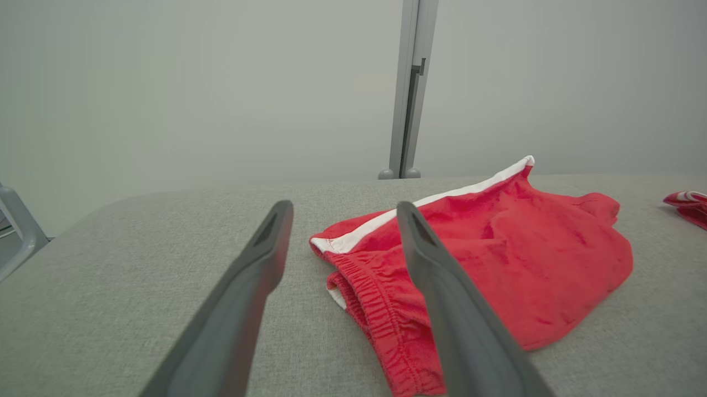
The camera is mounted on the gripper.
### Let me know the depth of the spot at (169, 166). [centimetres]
65.1cm

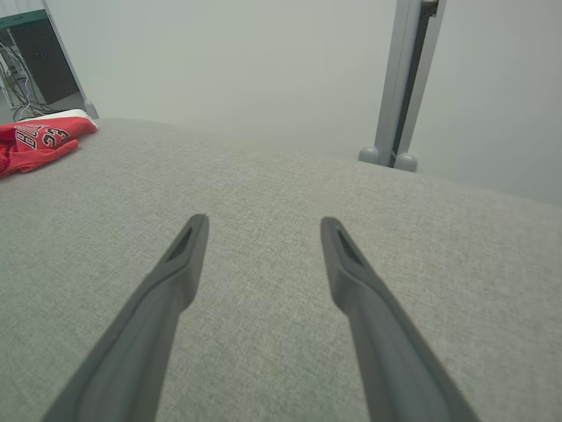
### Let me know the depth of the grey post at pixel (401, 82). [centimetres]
49.4cm

